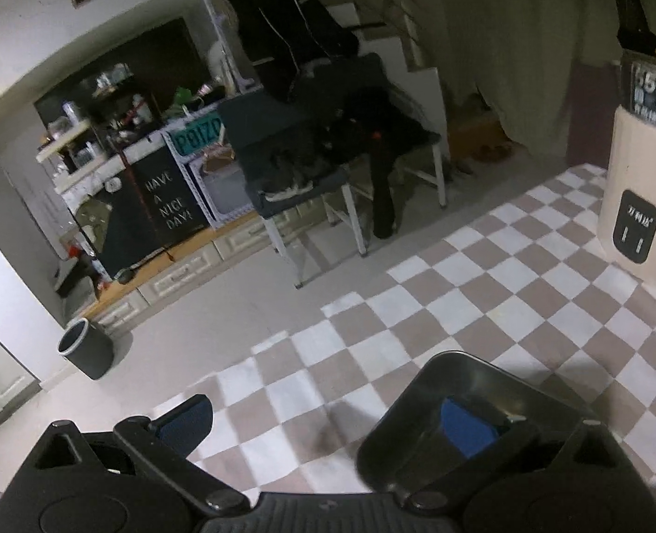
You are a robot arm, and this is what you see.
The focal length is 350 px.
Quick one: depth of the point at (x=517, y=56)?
1.77 meters or so.
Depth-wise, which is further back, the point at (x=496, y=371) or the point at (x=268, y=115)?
The point at (x=268, y=115), I'd say.
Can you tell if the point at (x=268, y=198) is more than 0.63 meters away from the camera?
yep
